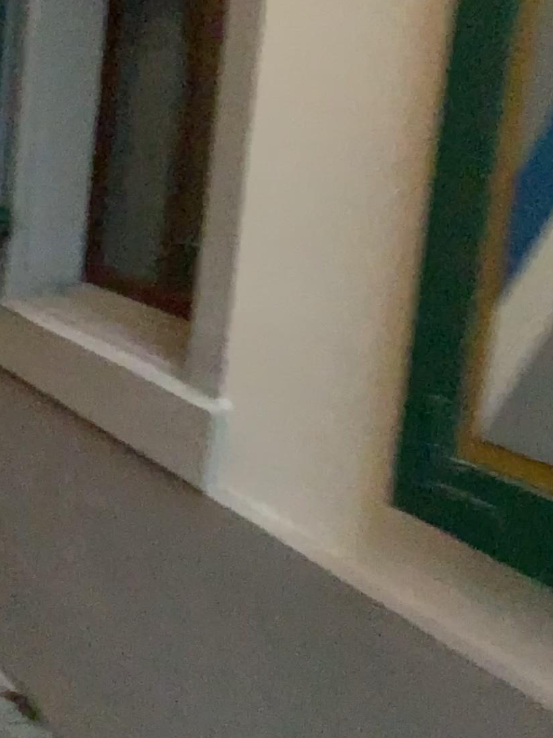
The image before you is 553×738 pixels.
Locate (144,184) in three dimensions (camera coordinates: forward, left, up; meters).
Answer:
(2.95, 0.37, 0.51)

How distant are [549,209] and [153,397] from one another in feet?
3.59

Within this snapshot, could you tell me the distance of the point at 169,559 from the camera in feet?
7.10

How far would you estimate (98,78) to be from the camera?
2.83 metres

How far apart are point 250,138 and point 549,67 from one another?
0.78 m

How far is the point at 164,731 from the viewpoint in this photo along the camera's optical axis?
218cm

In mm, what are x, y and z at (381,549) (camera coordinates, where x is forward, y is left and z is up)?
(1676, -162, -275)

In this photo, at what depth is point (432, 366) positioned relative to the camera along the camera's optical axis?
158 cm

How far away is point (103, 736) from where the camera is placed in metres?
2.40

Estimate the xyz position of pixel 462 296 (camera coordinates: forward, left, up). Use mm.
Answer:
(1502, -261, 102)

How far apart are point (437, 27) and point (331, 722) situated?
3.54 feet

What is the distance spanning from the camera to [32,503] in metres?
2.74

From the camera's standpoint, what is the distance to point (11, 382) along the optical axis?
2.88 metres

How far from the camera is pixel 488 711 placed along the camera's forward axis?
146cm

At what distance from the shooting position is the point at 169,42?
9.55 feet

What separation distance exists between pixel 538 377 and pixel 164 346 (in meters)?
1.27
